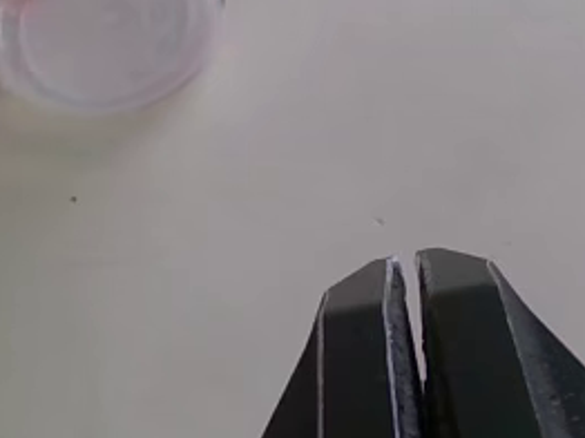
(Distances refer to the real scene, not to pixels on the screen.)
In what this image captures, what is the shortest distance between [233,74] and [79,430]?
9.8 centimetres

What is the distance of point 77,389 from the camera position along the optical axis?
20.3 cm

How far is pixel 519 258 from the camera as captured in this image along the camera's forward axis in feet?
0.69

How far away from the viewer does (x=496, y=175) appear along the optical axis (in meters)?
0.22

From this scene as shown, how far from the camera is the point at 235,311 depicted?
210 mm

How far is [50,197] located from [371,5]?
0.10 meters

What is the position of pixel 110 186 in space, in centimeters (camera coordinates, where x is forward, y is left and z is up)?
(22.4, 4.5, 0.8)

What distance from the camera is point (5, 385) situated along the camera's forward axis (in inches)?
8.04

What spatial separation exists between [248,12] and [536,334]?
0.593 feet

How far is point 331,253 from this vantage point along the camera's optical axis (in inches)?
8.42

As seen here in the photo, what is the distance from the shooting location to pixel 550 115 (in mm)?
225

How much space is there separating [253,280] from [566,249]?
0.250ft

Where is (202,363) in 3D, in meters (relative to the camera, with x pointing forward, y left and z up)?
(0.205, 0.021, -0.034)

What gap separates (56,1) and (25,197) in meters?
0.05

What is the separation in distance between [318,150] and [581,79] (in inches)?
2.86

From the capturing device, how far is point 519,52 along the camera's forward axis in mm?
233

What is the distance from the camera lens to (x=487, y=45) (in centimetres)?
23.4

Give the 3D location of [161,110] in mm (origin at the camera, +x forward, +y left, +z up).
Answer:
(231, 34, 28)
